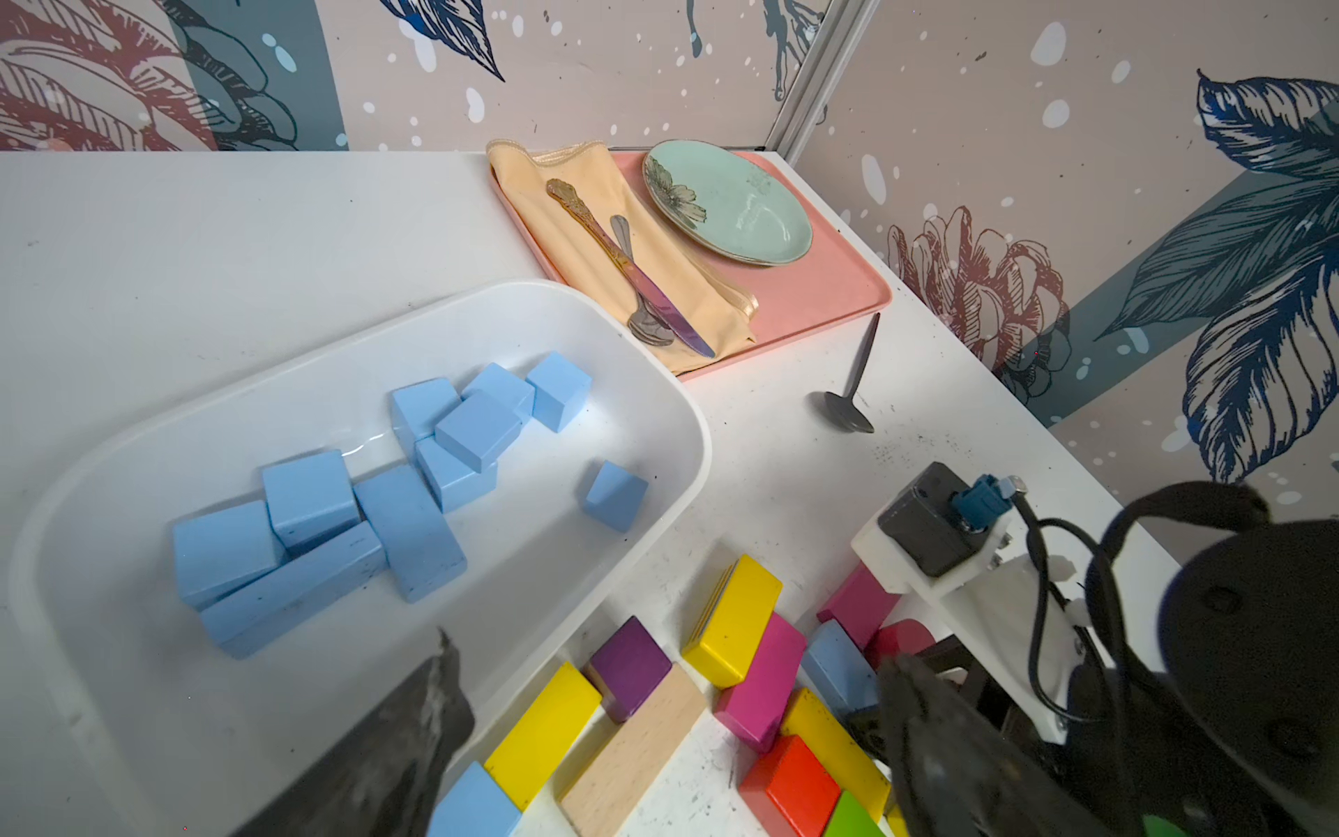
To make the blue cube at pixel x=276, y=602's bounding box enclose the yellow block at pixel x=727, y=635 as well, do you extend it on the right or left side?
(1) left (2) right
(2)
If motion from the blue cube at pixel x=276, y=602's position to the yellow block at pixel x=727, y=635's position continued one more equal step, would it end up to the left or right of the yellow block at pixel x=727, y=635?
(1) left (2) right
(2)
